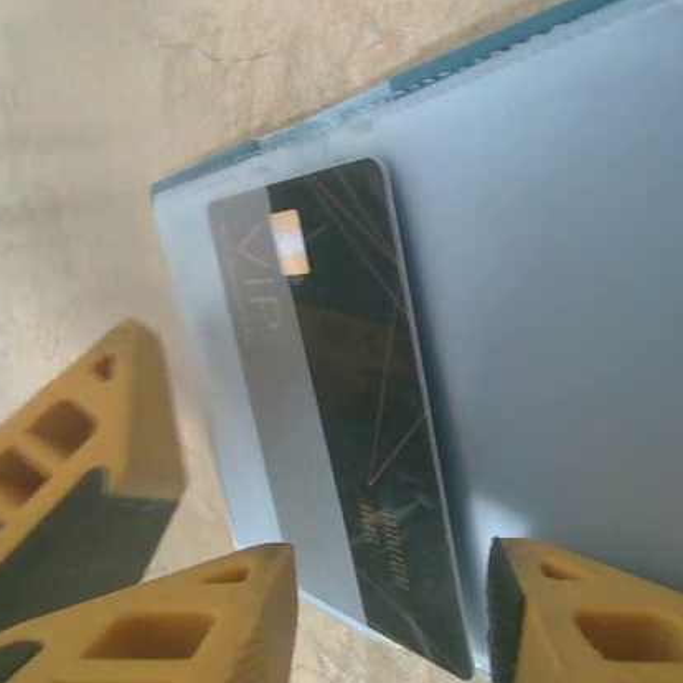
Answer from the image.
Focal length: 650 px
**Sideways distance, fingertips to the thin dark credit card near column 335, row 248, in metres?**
0.010 to the left

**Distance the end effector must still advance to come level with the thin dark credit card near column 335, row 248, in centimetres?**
3.1

